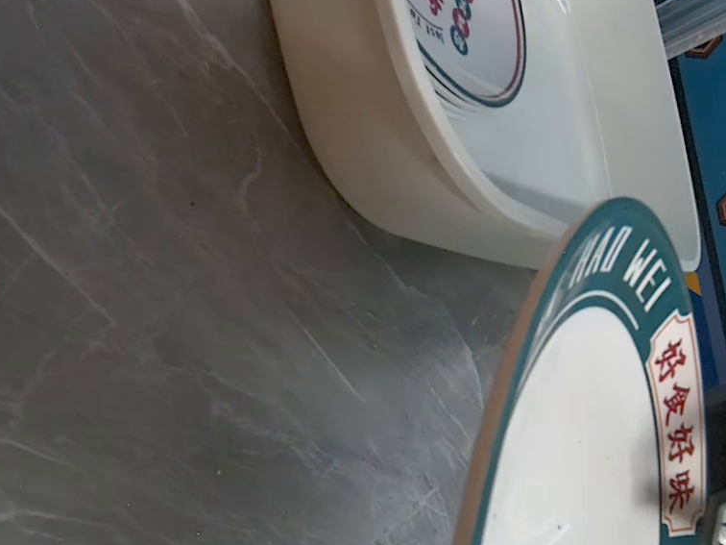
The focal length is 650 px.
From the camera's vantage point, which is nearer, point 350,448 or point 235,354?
point 235,354

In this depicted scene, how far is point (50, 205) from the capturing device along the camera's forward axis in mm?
241

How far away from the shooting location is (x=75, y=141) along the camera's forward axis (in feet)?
0.837

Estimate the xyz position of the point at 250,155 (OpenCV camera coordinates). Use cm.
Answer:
(-4.9, -4.7, 31.5)

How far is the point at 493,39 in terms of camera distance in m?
0.468

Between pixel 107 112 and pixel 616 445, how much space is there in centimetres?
21.5

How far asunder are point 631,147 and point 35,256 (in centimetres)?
56.0

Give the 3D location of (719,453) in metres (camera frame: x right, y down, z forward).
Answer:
(0.142, 0.067, 0.235)

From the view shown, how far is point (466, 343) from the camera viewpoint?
40.9 cm

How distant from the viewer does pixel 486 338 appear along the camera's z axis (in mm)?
428

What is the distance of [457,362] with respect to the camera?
0.395 m

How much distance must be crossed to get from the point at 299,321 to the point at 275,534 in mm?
92

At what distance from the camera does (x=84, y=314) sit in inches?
9.35

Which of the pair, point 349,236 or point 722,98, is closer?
point 349,236

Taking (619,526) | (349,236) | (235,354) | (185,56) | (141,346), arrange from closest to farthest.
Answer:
1. (619,526)
2. (141,346)
3. (235,354)
4. (185,56)
5. (349,236)

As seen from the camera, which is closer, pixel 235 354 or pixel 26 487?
pixel 26 487

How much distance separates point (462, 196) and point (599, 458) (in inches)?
6.44

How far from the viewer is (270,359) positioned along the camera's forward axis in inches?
11.41

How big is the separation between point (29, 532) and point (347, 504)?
0.447 ft

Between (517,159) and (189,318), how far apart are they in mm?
338

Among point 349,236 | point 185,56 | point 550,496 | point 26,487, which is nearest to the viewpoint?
point 550,496

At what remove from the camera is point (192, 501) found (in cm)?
24.4

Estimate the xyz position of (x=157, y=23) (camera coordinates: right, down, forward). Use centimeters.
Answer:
(-8.2, -9.2, 29.6)
